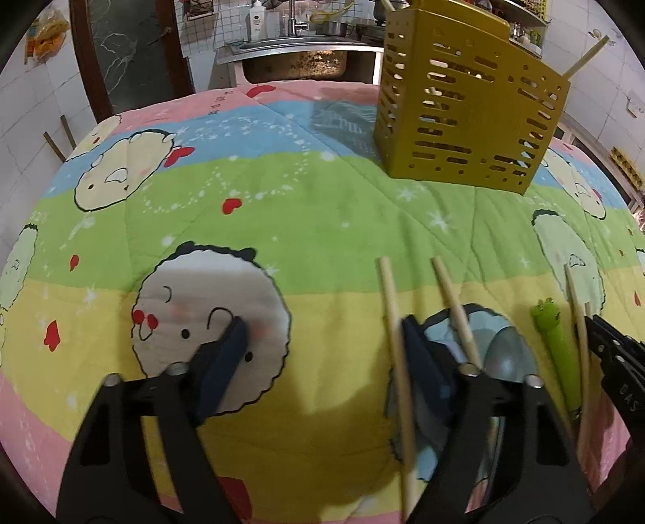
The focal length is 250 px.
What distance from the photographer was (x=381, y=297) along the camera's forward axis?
123 mm

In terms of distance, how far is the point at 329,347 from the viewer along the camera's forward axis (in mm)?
109

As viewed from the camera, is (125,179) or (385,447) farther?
(125,179)

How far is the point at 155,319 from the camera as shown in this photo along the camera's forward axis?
0.112 meters

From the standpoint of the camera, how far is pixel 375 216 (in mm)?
153

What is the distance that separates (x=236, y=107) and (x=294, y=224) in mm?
207

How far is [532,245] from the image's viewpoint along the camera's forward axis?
0.141m

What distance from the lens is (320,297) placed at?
0.405 ft

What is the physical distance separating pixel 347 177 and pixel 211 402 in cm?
16.0

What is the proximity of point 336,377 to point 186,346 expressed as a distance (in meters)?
0.075

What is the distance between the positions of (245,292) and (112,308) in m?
0.092

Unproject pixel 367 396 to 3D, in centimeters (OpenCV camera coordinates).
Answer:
(2.0, 6.2, 9.6)

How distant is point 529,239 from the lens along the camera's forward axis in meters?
0.144

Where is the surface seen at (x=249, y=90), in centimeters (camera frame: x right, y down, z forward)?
(-10.2, -23.2, 28.0)

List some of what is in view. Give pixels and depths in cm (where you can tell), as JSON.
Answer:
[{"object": "dark door", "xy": [133, 53]}, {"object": "metal spoon", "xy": [508, 355], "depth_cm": 10.0}, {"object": "steel sink", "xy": [298, 60], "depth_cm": 73.4}, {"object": "green frog-handled utensil", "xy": [558, 343]}, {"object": "mustard slotted utensil holder", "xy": [463, 113], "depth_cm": 13.1}]

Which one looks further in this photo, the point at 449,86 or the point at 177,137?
the point at 177,137

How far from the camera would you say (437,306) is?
120mm

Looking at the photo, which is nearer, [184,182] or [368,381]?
[368,381]
